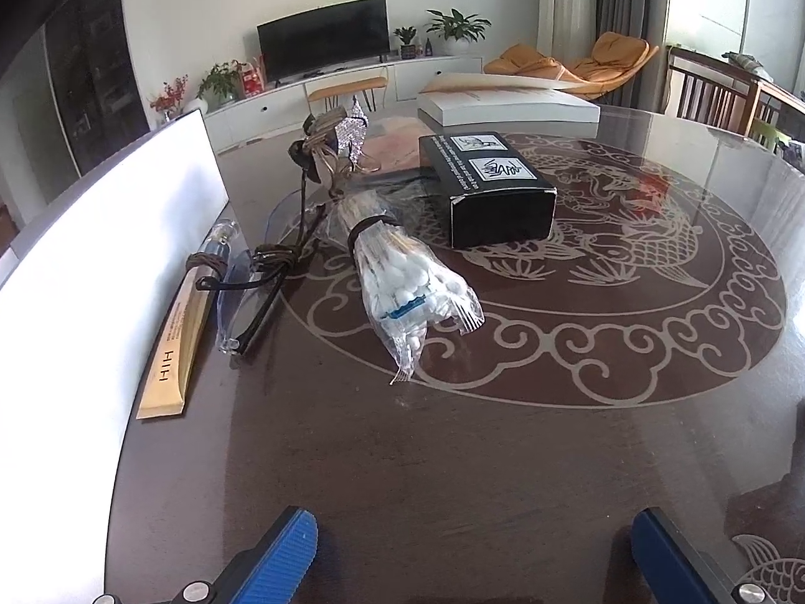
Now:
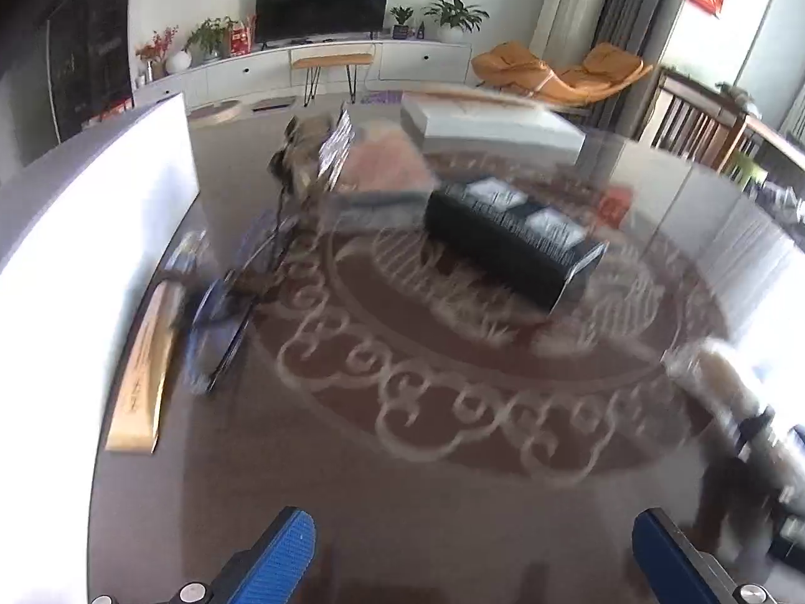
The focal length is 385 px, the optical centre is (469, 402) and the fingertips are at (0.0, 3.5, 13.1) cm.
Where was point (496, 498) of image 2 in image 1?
[548, 421]
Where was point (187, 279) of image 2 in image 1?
[217, 262]
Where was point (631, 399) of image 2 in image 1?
[685, 324]
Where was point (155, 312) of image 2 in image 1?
[187, 292]
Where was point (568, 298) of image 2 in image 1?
[604, 238]
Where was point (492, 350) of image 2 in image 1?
[530, 285]
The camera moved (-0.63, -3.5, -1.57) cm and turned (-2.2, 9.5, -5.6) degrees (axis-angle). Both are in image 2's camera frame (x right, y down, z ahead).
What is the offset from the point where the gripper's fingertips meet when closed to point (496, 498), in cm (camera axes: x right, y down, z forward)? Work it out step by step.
Same point in image 1: (548, 421)
Lens distortion: small
Corrected for the turn = (548, 421) rotated by (2.2, -9.5, 5.6) degrees = (482, 410)
Shift in y = 410 - 498 = -88 px
Pixels from centre = 410 - 402 = 8 px
Depth = (focal length × move down - pixels from centre × move ahead) / shift = (385 × (-3.5) - 8 × (-1.57)) / (-88) = (-1347.5 - (-12.56)) / (-88) = -1334.94 / (-88) = 15.2 cm
Right of the camera = (x - centre x) × depth / focal length = (496 - 469) × 15.2 / 385 = 1.1 cm
Down from the camera = (y - centre y) × depth / focal length = (498 - 402) × 15.2 / 385 = 3.8 cm
Offset = (right, down, depth) - fingertips = (1.1, 3.8, 15.2) - (0.0, 3.5, 13.1) = (1.1, 0.3, 2.1) cm
Between the fingers? no
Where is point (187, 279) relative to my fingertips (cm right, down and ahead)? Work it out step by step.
Same point in image 1: (217, 262)
Lens distortion: too large to triangulate
Depth ≈ 16.4 cm
Right of the camera ≈ -15.8 cm
Down from the camera ≈ -6.9 cm
Offset = (right, down, depth) - fingertips = (-15.8, -6.9, 16.4) - (0.0, 3.5, 13.1) = (-15.8, -10.4, 3.3) cm
Between the fingers? no
